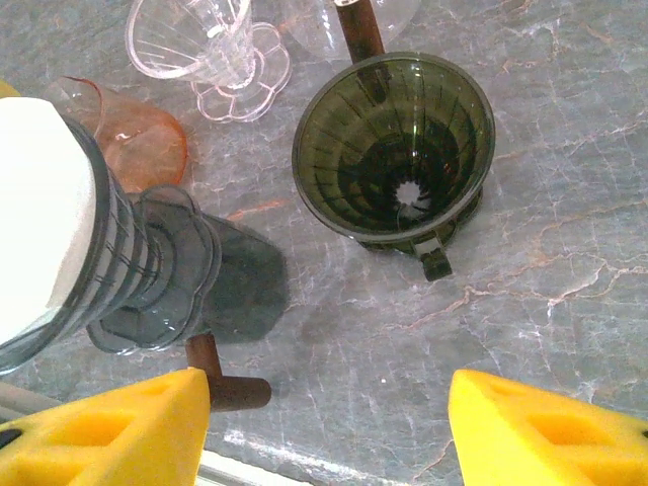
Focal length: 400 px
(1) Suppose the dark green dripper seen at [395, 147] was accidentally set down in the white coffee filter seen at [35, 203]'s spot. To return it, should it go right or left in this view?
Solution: Right.
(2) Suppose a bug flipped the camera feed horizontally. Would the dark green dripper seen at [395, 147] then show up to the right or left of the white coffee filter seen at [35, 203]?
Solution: Left.
